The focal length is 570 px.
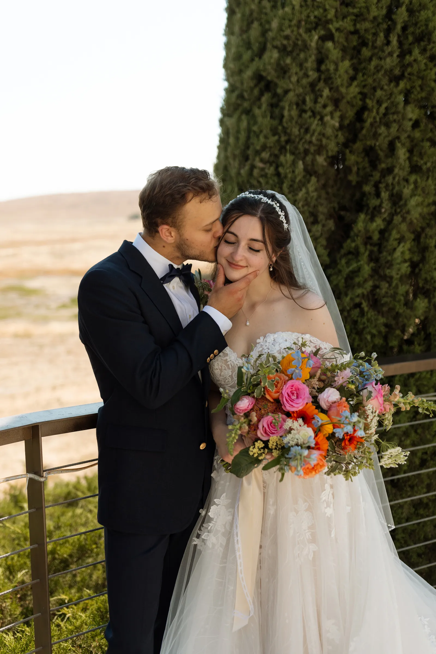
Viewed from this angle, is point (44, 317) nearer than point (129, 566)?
No

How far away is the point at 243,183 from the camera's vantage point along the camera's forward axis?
4.02 m

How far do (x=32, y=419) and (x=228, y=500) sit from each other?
821 millimetres

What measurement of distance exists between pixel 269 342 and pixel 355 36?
8.09 ft

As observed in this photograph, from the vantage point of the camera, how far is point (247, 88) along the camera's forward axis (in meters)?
3.90

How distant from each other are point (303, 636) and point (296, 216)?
1.74 metres

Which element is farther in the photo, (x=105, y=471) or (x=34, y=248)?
(x=34, y=248)

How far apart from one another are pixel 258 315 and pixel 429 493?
226 centimetres

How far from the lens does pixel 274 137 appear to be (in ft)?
12.4

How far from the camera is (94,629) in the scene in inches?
101

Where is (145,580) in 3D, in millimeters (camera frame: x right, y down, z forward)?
(-262, 909, 2033)

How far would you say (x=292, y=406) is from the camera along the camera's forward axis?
1.86 meters

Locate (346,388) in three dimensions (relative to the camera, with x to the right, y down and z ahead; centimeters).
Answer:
(45, 22, 200)

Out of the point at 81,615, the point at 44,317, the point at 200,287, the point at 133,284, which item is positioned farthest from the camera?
the point at 44,317

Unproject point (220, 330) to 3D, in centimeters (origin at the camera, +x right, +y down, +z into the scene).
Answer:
(1, 1, 196)

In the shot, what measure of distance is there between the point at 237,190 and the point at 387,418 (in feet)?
7.95

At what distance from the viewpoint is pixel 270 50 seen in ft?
12.2

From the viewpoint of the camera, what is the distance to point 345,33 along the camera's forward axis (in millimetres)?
3652

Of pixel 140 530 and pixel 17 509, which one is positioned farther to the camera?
pixel 17 509

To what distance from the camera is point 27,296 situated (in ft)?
61.3

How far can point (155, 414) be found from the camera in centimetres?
201

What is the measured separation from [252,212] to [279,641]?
1.68 meters

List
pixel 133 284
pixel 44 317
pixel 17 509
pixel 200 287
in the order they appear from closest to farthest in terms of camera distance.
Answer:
1. pixel 133 284
2. pixel 200 287
3. pixel 17 509
4. pixel 44 317
